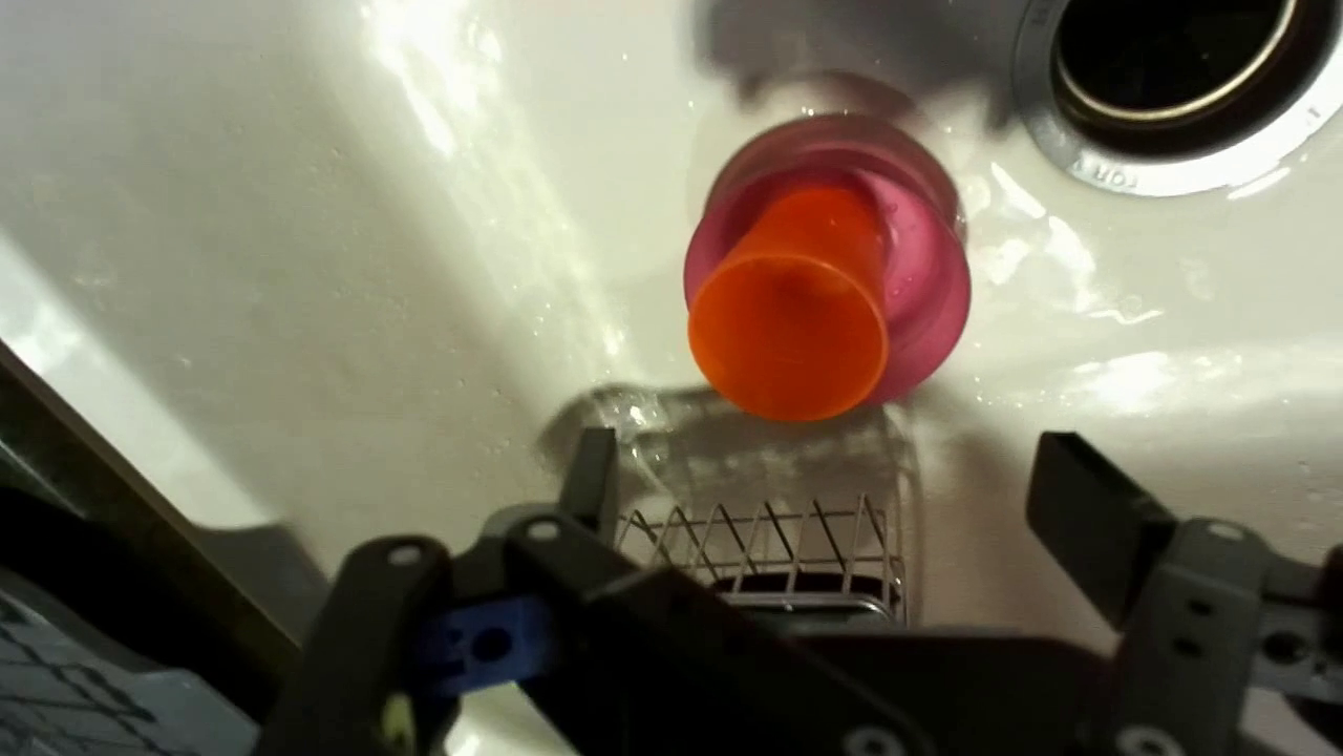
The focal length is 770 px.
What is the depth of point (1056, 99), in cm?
30.3
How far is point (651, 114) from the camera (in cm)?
34.5
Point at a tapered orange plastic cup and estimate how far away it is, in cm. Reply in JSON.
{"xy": [790, 344], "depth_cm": 30.0}
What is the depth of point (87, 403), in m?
0.274
